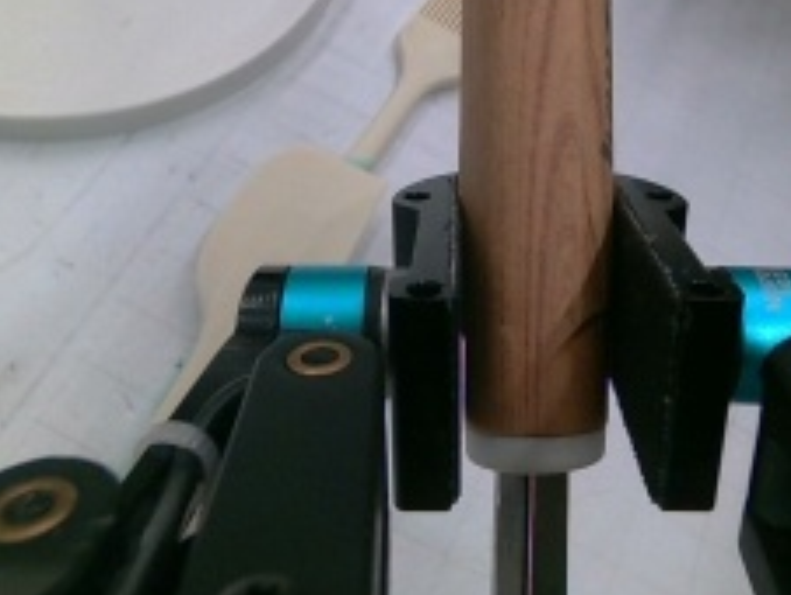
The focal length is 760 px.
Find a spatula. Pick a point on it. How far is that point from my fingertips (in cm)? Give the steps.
Where the fingertips would meet: at (528, 248), depth: about 11.2 cm
Spatula: at (295, 215), depth: about 23.5 cm
Ahead = object depth - fingertip depth = 23.5 - 11.2 = 12.3 cm
Right of the fingertips: about -6.0 cm
Down from the fingertips: about -0.3 cm
Straight-line distance = sqrt(ahead^2 + right^2 + down^2) = sqrt(12.3^2 + (-6.0)^2 + (-0.3)^2) = 13.7 cm
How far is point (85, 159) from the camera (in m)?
0.244
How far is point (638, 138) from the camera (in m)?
0.299
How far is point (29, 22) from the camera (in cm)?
25.0
